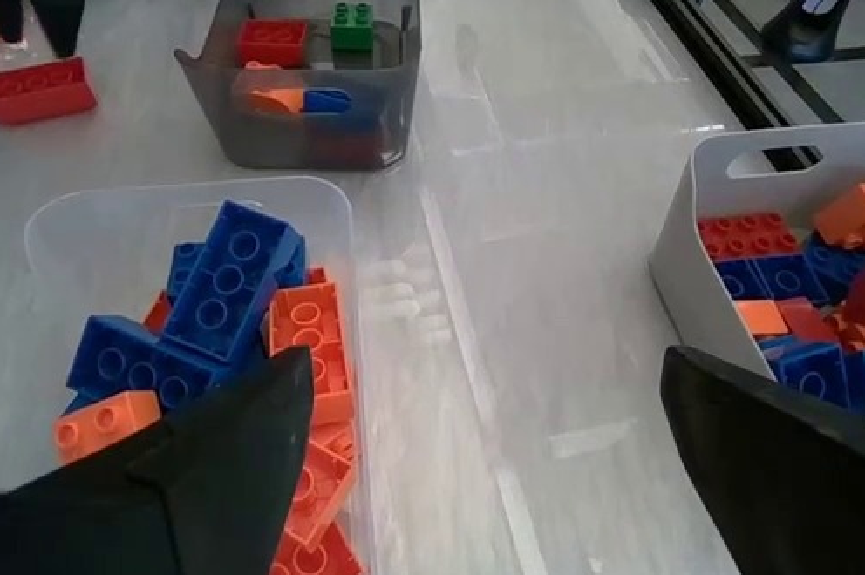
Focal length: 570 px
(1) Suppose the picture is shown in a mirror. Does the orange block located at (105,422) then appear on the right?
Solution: Yes
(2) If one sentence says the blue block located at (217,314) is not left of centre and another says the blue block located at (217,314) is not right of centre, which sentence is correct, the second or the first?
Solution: The second
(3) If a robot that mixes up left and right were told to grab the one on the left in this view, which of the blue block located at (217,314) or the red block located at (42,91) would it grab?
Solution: The blue block
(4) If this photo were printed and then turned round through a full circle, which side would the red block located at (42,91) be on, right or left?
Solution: Left
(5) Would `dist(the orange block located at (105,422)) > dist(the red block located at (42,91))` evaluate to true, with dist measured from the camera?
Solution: No
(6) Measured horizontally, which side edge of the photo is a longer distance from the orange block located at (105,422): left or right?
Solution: Right
